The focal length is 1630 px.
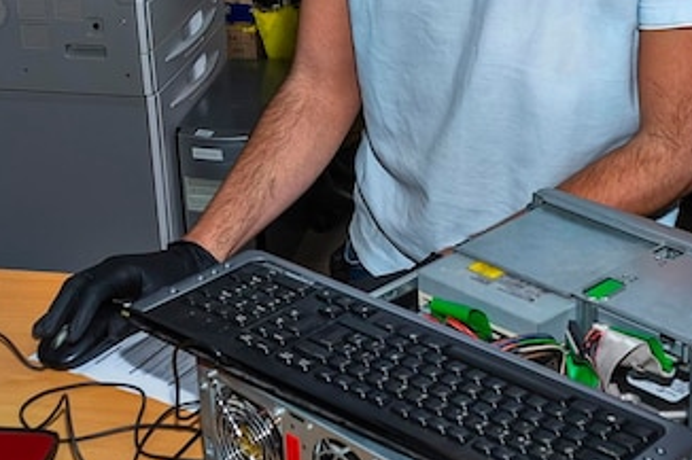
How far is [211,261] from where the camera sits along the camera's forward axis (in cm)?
156

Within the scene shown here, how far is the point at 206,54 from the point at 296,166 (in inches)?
63.6

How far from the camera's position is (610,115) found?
165cm

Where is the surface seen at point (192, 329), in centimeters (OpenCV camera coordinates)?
(-11, 7, 121)

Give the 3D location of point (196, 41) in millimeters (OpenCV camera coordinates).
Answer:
(-300, -379, 3274)

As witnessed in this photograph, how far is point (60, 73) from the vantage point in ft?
10.1

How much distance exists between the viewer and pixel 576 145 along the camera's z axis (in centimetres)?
168

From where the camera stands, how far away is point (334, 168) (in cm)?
334

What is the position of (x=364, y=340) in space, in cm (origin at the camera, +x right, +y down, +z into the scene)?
(1, 8, 117)

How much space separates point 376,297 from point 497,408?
0.66 feet

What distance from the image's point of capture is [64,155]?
316 centimetres

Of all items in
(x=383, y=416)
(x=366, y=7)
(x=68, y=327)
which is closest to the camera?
(x=383, y=416)

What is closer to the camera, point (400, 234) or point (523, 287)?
point (523, 287)

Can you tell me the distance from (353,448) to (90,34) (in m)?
2.04

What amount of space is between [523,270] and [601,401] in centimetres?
20

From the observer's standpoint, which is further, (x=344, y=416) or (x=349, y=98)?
(x=349, y=98)

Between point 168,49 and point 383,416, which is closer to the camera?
point 383,416

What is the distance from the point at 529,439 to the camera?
1046mm

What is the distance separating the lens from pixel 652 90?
5.25 feet

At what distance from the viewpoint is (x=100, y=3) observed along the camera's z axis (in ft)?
9.82

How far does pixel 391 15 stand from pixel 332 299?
573 millimetres

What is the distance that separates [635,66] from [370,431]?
69cm

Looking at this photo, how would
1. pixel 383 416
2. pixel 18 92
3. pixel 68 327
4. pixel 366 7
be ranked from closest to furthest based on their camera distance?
pixel 383 416
pixel 68 327
pixel 366 7
pixel 18 92
